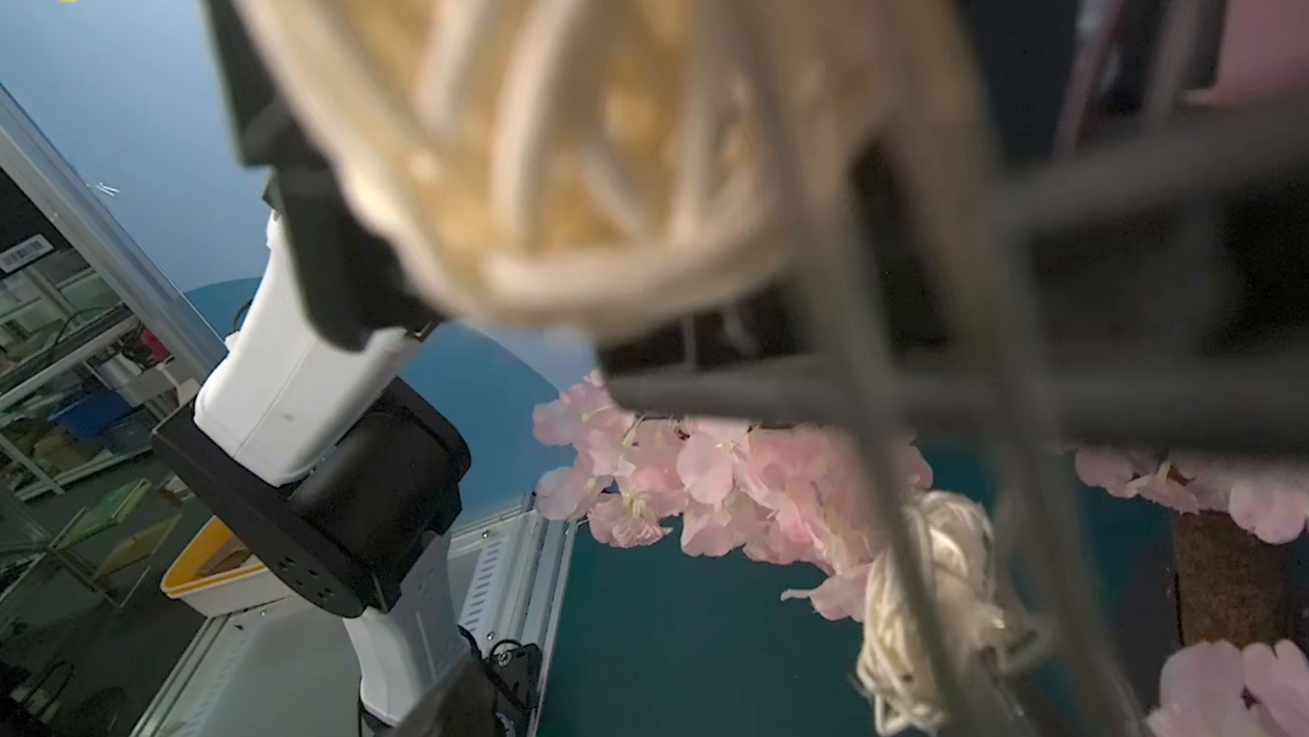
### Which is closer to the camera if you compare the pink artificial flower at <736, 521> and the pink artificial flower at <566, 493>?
The pink artificial flower at <736, 521>

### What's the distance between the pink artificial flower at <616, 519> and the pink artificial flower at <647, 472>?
33 mm

